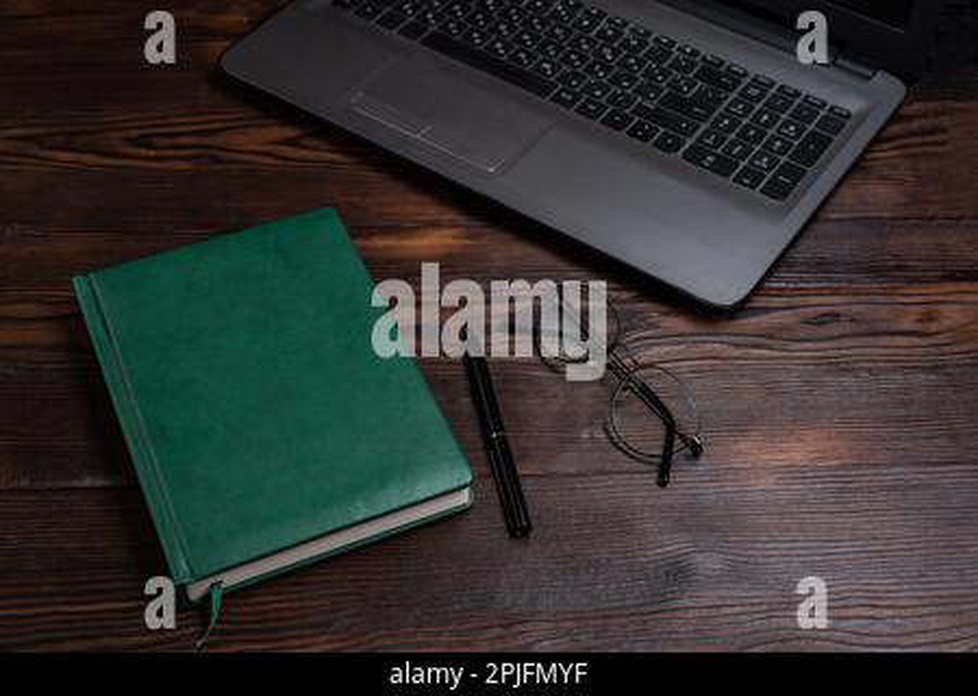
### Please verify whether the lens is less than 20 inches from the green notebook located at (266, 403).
nope

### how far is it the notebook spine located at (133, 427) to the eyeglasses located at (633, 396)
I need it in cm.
26.9 centimeters

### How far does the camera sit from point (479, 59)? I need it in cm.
110.9 centimeters

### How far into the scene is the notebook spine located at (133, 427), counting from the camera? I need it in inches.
37.0 inches

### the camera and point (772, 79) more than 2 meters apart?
nope

